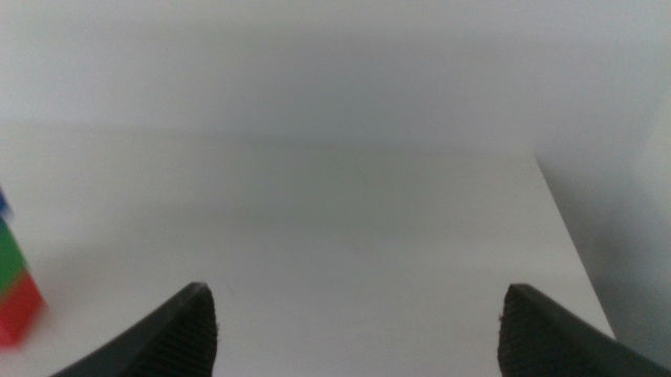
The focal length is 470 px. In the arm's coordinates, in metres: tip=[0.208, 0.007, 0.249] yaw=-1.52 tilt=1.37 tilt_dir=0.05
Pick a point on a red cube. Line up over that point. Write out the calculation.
Red cube: at (19, 312)
Spot straight below the gripper: below the picture
Error right in the picture ≈ -0.266 m
Error up in the picture ≈ 0.193 m
Picture right, in the arm's axes = (cos(yaw), sin(yaw)) = (cos(-1.52), sin(-1.52)) = (0.051, -0.999)
Picture up, in the arm's axes = (-sin(yaw), cos(yaw)) = (0.999, 0.051)
Move = error right * picture right + error up * picture up = -0.266 * (0.051, -0.999) + 0.193 * (0.999, 0.051) = (0.179, 0.276) m
Target = tip + move = (0.208, 0.007) + (0.179, 0.276) = (0.387, 0.283) m
Length of the move = sqrt(0.179^2 + 0.276^2) = 0.329 m
Lined up to begin with (within 0.02 m)? 0.329 >= 0.02, so no
